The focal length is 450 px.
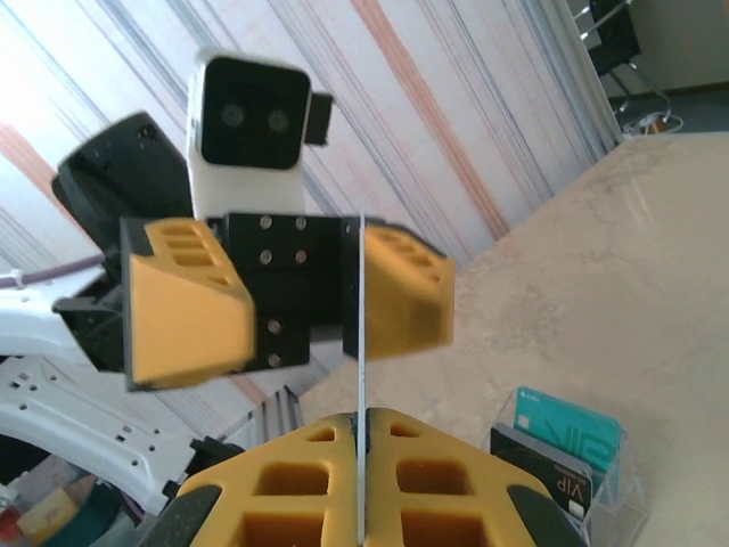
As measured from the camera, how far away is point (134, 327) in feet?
0.387

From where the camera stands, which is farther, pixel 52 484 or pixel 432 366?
pixel 52 484

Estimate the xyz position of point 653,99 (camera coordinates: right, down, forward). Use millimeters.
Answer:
(1773, -1040, 2705)

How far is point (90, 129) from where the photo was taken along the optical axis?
0.625 meters

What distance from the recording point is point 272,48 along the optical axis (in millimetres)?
651

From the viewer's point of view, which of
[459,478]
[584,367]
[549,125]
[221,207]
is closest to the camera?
[459,478]

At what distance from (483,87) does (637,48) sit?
7.513 ft

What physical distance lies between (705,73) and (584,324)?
269.7 cm

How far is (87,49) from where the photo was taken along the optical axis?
0.603 metres

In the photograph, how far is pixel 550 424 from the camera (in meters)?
0.343

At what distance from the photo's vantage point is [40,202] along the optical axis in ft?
2.073

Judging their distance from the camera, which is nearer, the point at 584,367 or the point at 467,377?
the point at 584,367

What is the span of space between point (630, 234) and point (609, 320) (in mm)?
153

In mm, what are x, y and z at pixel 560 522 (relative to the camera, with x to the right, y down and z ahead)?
(25, 31, 55)

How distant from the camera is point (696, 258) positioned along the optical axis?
18.32 inches

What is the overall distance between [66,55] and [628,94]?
3.157 metres

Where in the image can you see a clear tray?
(621,479)

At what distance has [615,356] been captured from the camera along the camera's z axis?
429 mm
